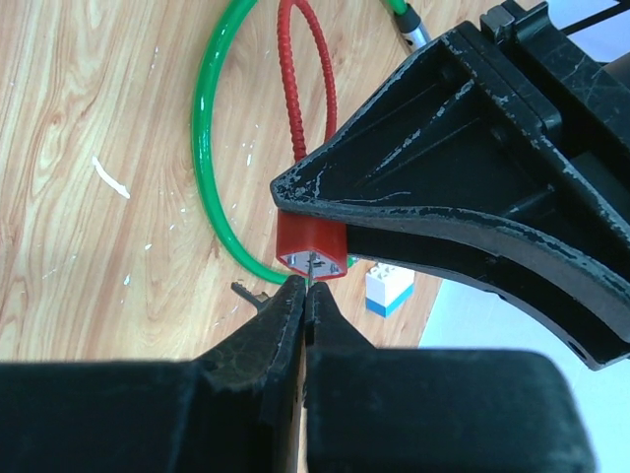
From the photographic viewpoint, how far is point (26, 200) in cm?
23.0

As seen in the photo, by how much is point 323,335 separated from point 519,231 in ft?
0.174

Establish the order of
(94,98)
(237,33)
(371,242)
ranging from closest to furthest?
(371,242)
(94,98)
(237,33)

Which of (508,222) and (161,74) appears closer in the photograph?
(508,222)

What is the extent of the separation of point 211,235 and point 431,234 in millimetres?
234

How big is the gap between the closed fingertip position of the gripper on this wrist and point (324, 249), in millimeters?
15

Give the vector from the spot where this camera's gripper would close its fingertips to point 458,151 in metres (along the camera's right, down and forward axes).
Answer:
(0.047, -0.044, -0.020)

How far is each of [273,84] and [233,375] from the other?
29.2cm

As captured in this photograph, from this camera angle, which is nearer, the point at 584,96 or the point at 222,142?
the point at 584,96

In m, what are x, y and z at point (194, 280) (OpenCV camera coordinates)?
(-0.094, 0.034, 0.333)

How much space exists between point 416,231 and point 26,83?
0.685 feet

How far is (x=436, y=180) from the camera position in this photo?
129mm

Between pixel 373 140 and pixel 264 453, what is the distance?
0.360 feet

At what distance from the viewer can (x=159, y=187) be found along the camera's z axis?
0.935 feet

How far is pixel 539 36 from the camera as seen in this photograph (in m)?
0.117

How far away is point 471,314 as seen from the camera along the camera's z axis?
71.5cm

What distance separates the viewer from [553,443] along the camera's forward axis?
0.029m

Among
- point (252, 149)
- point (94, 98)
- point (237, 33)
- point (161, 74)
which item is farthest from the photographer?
point (252, 149)

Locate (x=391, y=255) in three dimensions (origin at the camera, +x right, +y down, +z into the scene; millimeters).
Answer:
(31, 8, 169)

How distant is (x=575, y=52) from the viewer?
0.111m

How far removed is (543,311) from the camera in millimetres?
140

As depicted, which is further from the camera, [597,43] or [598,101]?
[597,43]

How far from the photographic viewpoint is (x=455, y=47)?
0.408ft

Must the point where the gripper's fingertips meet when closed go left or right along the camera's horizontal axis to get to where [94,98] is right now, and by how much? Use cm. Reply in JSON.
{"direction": "left", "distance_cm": 12.1}

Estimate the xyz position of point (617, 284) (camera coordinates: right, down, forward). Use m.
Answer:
(0.062, 0.010, 0.084)

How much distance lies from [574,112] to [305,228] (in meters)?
0.089

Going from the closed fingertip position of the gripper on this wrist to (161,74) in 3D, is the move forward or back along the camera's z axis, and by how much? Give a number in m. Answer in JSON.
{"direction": "forward", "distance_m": 0.111}
